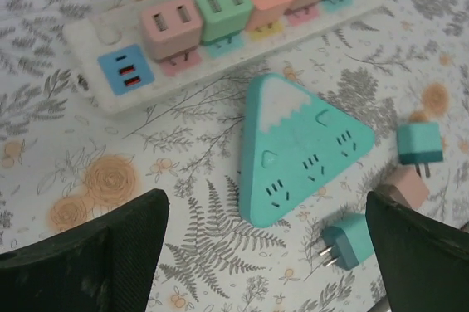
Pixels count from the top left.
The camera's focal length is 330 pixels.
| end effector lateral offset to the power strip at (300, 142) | right: 31 millimetres |
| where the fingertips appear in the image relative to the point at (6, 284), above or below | above |
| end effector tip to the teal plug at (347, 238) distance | 193 millimetres |
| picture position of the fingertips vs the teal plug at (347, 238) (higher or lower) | higher |
